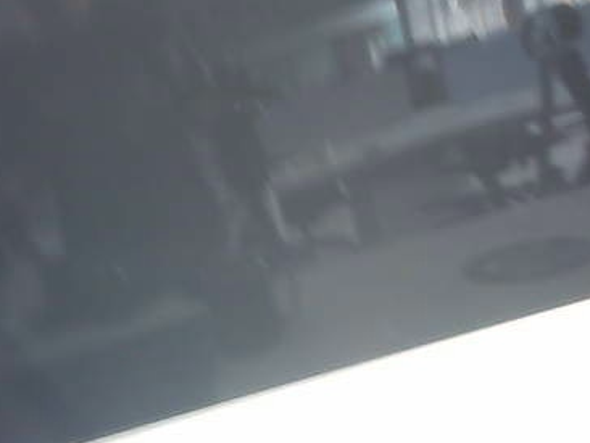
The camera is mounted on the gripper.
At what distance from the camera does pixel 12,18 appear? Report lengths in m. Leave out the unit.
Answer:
0.592
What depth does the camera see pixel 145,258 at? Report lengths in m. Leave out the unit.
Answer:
0.623
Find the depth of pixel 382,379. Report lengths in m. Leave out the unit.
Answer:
0.637
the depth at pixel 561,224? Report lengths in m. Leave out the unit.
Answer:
0.653
